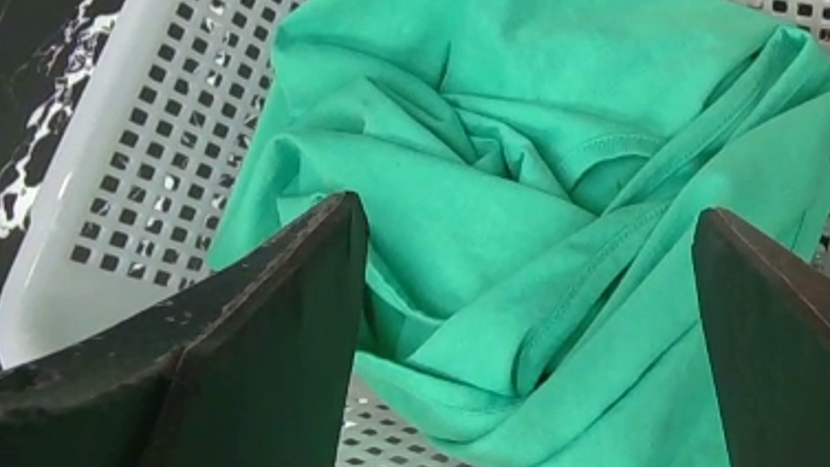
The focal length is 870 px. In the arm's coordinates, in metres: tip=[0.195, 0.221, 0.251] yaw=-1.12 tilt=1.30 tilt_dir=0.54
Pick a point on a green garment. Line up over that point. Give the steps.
Green garment: pixel (533, 117)
Where the gripper would land: (662, 351)
Gap right in the picture ≈ -0.046 m
Gap up in the picture ≈ 0.093 m
Picture right, in the arm's axes = (cos(yaw), sin(yaw)) = (cos(-1.12), sin(-1.12)) = (0.436, -0.900)
Picture up, in the arm's axes = (-sin(yaw), cos(yaw)) = (0.900, 0.436)
Move = gap right · picture right + gap up · picture up = -0.046 · (0.436, -0.900) + 0.093 · (0.900, 0.436) = (0.064, 0.082) m
Target = tip + move = (0.195, 0.221) + (0.064, 0.082) = (0.259, 0.303) m
Length of the move = √(0.064² + 0.082²) = 0.104 m
Already lined up (within 0.02 m)? 0.104 ≥ 0.02, so no
